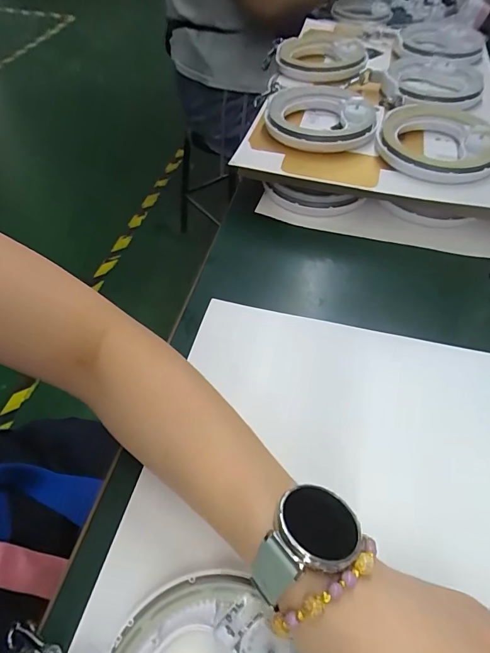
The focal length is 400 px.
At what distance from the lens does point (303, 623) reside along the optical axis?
0.170 m

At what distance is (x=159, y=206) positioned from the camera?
68.06 inches

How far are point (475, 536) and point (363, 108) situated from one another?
460mm

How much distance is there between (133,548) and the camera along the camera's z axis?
0.854ft

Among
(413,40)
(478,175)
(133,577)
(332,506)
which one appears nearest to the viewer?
(332,506)

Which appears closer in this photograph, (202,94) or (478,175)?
(478,175)

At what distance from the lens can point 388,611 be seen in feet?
0.563

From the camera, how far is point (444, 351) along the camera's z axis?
358 millimetres

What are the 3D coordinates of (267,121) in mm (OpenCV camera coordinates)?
(27, -244, 478)

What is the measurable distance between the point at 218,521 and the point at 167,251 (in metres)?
1.678

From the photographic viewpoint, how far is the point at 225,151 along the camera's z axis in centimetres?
113.1

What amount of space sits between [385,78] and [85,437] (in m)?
0.600

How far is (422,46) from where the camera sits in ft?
2.051

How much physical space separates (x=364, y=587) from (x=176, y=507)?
0.438ft

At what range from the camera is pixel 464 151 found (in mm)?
436

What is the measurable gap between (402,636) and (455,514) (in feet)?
0.751

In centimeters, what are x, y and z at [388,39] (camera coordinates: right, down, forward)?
(23.2, -46.4, 64.8)

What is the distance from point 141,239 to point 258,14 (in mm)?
1114

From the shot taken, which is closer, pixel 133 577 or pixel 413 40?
pixel 133 577

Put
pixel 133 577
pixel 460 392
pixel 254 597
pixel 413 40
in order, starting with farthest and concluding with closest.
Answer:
pixel 413 40 > pixel 460 392 > pixel 133 577 > pixel 254 597

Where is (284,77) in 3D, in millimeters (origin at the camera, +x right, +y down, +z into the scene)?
(59, -368, 592)

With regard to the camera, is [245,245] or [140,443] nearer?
[140,443]

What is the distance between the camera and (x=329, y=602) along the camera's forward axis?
6.74 inches
